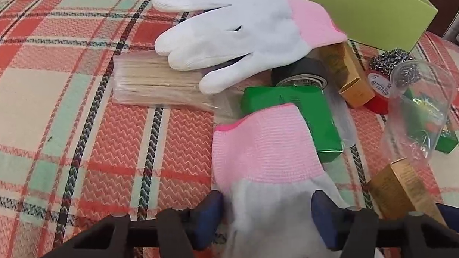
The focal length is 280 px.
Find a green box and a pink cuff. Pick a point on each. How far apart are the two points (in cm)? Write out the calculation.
Green box: pixel (369, 0), depth ≈ 28.2 cm
Pink cuff: pixel (270, 146), depth ≈ 16.1 cm
Difference across the image ≈ 19.8 cm
Depth difference = 28.2 − 16.1 = 12.1 cm
Total distance = √(difference across the image² + depth difference²) = √(19.8² + 12.1²) = 23.2 cm
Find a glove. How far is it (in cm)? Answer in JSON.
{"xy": [255, 23], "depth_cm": 20.3}
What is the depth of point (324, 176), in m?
0.163
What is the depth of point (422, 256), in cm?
6.2
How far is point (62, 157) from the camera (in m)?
0.147
